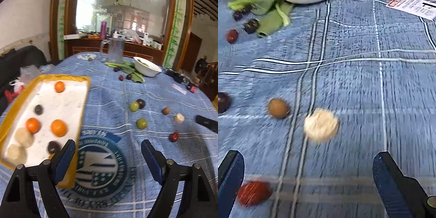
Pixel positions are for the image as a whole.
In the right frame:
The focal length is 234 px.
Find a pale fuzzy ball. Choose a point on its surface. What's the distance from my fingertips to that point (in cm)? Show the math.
Where the fingertips would meet: at (309, 157), depth ≈ 12.9 cm
Pale fuzzy ball: at (321, 124), depth ≈ 20.2 cm
Forward = object depth − fingertip depth = 20.2 − 12.9 = 7.3 cm
Right of the fingertips ≈ 1.1 cm
Down from the fingertips ≈ -0.9 cm
Total distance = √(forward² + right² + down²) = √(7.3² + 1.1² + (-0.9)²) = 7.4 cm
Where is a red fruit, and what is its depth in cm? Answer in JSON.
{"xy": [254, 193], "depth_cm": 17.1}
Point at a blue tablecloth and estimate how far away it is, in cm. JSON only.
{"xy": [425, 97], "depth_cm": 20.6}
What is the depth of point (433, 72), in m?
0.223
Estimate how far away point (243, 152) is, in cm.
21.8
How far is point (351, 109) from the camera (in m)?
0.218
